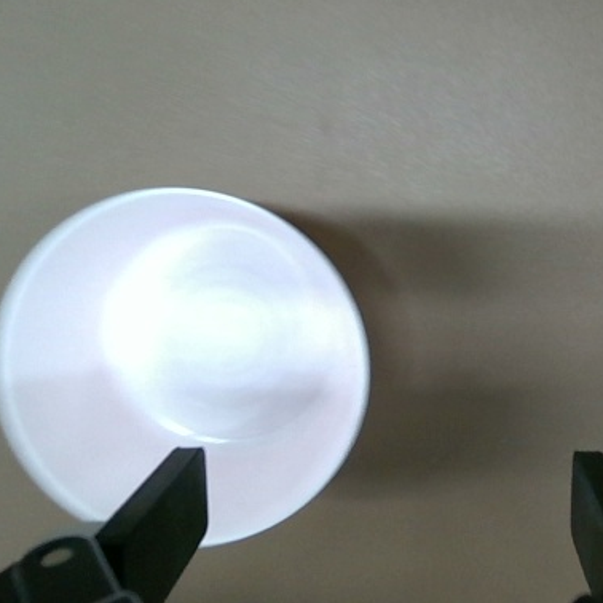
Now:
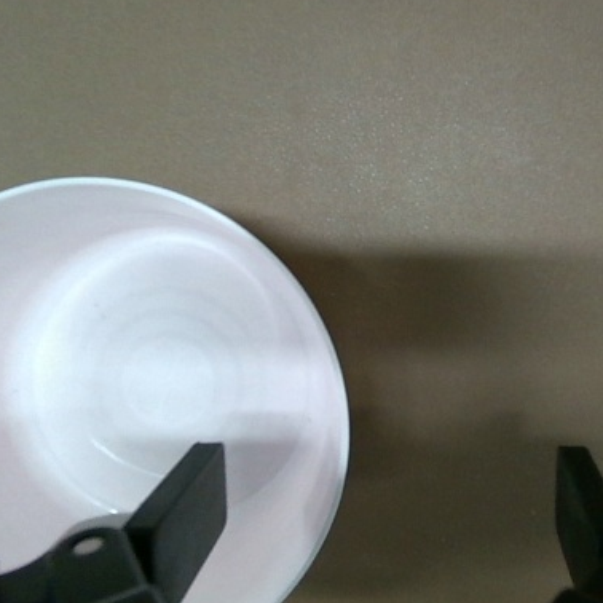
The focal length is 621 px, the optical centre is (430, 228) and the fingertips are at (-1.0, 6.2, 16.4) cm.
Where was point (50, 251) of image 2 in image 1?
[135, 241]
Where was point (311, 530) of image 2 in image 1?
[333, 453]
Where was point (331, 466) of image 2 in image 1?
[349, 407]
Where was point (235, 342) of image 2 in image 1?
[277, 308]
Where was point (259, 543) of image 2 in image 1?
[291, 460]
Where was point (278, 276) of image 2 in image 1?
[312, 258]
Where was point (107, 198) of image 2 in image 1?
[173, 201]
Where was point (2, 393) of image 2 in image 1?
[102, 344]
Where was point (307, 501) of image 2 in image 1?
[328, 433]
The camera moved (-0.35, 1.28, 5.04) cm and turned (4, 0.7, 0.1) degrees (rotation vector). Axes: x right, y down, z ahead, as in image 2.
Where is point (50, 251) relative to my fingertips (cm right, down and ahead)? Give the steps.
Same point in image 1: (135, 241)
Lens distortion: small
Without the rotation = (135, 241) rotated by (-4, -0.7, -0.1) degrees = (125, 285)
Shift in x = 125 − 50 = 75 px
Pixels from centre = 125 − 430 = -305 px
Depth = (focal length × move right − pixels from centre × move ahead) / shift = (621 × (-0.35) − (-305) × 5.04) / 75 = (-217.35 − (-1537.2)) / 75 = 1319.85 / 75 = 17.6 cm
Right of the camera = (x − centre x) × depth / focal length = (50 − 430) × 17.6 / 621 = -10.8 cm
Down from the camera = (y − centre y) × depth / focal length = (251 − 228) × 17.6 / 621 = 0.7 cm
From the fingertips = (right, down, depth) − fingertips = (-10.8, 0.7, 17.6) − (-1.0, 6.2, 16.4) = (-9.8, -5.5, 1.2) cm
Is that point where the fingertips would close? no
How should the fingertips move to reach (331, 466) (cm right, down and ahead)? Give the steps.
Same point in image 1: (349, 407)
Lens distortion: small, but the point shifts too little to triangulate reliably
Estimated depth ≈ 16.0 cm
Right of the camera = (x − centre x) × depth / focal length = (331 − 430) × 16.0 / 621 = -2.6 cm
Down from the camera = (y − centre y) × depth / focal length = (466 − 228) × 16.0 / 621 = 6.1 cm
From the fingertips = (right, down, depth) − fingertips = (-2.6, 6.1, 16.0) − (-1.0, 6.2, 16.4) = (-1.6, -0.1, -0.4) cm
Is that point where the fingertips would close? yes
